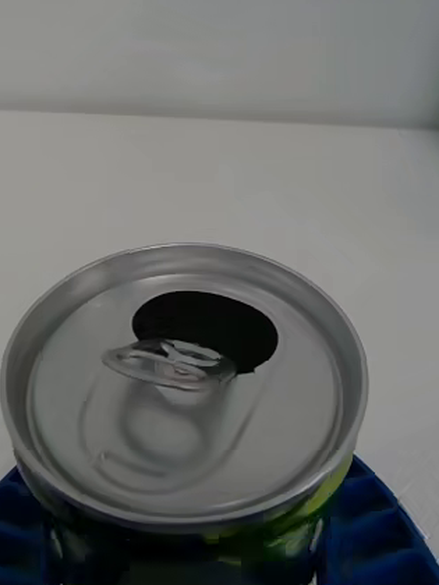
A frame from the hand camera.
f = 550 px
- Who is nearer to the camera, the surface at 434,355 or the surface at 376,16?
- The nearer one is the surface at 434,355.
- For the surface at 163,71 and the surface at 406,251, whose distance to the camera is larger?
- The surface at 163,71, by depth.
- Please tell me whether the surface at 388,234 or the surface at 181,28 is farther from the camera.
- The farther one is the surface at 181,28.
- How much distance separates the camera from the surface at 84,233?
- The depth is 27.9 cm.
- If you measured straight from the surface at 84,233 to the surface at 388,234 with a ruler, what would you get?
- Roughly 16.0 cm.
- Give me the direct distance from the surface at 376,16 to the surface at 181,28.
- Approximately 12.2 cm.
- What's the 3D distance the surface at 163,71 to the surface at 434,355?
- Somewhere around 25.2 cm.
